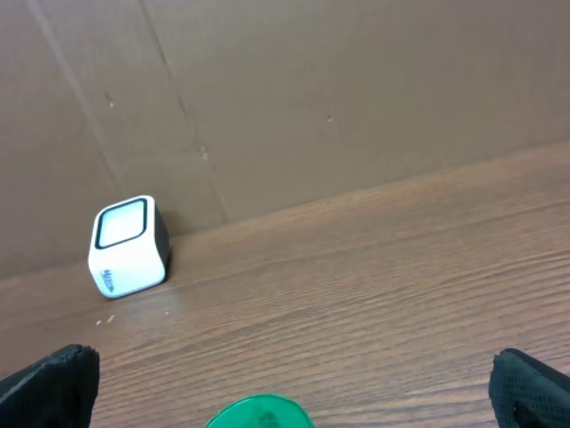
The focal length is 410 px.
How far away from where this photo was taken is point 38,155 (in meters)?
0.642

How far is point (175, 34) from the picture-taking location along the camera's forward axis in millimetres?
548

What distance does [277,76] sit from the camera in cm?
56.1

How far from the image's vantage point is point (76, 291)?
603 mm

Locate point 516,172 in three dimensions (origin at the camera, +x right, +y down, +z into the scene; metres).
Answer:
(0.302, -0.055, 0.527)

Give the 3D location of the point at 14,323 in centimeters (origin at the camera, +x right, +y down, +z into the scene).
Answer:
(-37.2, 15.1, 57.2)

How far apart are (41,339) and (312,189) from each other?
16.14 inches

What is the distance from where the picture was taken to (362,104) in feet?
1.863

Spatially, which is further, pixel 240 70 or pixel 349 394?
pixel 240 70

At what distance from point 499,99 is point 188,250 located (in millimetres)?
487

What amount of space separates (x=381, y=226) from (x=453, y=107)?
20.5 cm

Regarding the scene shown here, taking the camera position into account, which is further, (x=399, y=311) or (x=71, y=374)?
(x=399, y=311)

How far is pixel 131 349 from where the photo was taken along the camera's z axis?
0.436m

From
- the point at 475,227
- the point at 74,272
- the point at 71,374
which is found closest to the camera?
the point at 71,374

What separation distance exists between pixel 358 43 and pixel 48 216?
558mm

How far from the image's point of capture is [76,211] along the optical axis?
26.78 inches

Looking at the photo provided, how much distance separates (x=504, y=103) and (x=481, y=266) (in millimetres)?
283

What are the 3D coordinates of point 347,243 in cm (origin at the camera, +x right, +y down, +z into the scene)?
(7.6, 3.5, 49.8)

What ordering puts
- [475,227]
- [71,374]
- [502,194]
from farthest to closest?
[502,194], [475,227], [71,374]

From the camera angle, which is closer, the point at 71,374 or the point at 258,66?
the point at 71,374

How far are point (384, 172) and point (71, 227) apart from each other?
51.8 centimetres

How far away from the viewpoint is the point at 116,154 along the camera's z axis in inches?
24.82

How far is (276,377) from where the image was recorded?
34.1 cm
